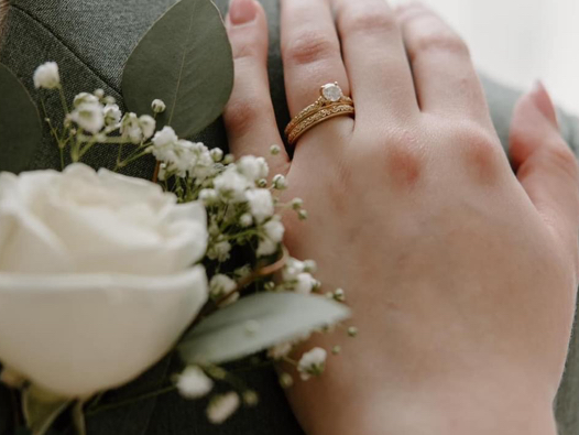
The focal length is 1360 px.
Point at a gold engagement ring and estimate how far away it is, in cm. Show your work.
Pixel: (319, 110)
Edge pixels: (285, 136), (343, 95)
Apparent size = sqrt((343 - 285)**2 + (136 - 95)**2) = 71 px
Actual size ~ 2.2 cm
Depth = focal length * actual size / apparent size = 1360 * 2.2 / 71 = 42.1 cm
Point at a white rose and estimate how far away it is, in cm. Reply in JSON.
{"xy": [84, 276], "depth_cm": 29.6}
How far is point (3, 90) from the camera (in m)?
0.37
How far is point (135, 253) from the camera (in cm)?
30.2
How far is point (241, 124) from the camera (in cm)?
42.0
